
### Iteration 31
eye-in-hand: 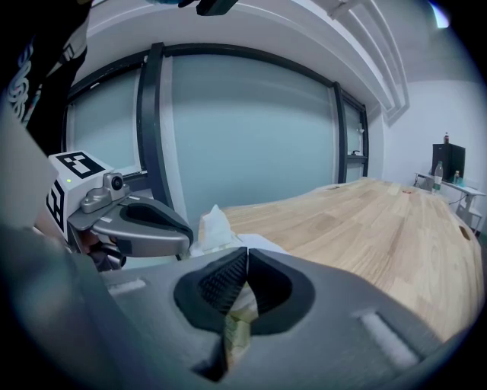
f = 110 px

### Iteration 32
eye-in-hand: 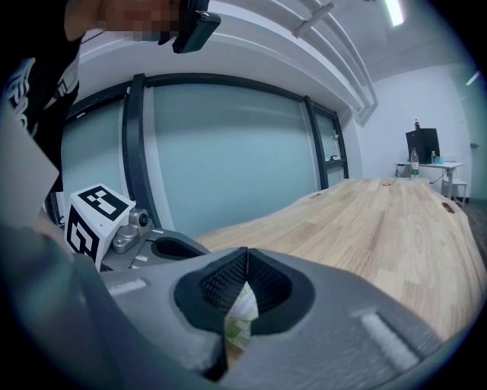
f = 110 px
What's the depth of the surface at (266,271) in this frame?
3 in
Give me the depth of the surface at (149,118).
22 in
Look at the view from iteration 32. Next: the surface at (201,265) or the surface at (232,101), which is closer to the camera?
the surface at (201,265)
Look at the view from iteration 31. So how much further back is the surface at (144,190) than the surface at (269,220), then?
8 in
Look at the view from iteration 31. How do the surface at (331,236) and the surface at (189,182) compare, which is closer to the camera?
the surface at (331,236)
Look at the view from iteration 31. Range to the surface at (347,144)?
45 in
